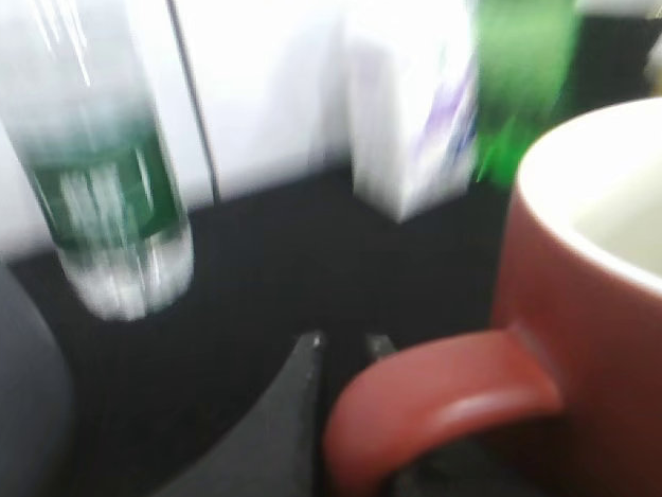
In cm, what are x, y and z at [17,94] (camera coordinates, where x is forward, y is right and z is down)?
(19.6, -11.8, -5.8)

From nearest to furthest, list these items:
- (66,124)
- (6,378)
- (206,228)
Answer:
(6,378)
(66,124)
(206,228)

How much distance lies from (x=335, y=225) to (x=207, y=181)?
0.300ft

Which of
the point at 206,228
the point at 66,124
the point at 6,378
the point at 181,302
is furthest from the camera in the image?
the point at 206,228

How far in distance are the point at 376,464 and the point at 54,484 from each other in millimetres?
139

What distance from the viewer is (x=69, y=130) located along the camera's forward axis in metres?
0.200

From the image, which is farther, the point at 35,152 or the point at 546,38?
the point at 546,38

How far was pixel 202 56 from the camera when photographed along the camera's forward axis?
296 mm

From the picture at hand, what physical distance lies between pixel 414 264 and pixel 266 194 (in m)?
0.124

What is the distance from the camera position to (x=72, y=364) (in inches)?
8.72

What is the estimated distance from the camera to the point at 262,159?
0.338 metres

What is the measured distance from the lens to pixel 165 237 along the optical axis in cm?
23.7

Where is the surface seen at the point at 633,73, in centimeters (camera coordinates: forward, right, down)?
(30.3, 17.7, -10.2)

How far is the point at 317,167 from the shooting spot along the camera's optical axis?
0.359 meters

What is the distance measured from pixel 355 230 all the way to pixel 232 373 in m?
0.114

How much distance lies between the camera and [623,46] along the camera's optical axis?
30.0 cm

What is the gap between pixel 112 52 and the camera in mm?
205

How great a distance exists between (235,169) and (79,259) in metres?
0.130

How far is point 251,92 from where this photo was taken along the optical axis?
12.49 inches

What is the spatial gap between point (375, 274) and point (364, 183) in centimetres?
7.9

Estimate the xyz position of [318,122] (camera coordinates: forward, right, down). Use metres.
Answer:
(0.345, -0.008, -0.084)

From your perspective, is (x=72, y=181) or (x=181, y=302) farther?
(x=181, y=302)

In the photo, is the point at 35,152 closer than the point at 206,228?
Yes
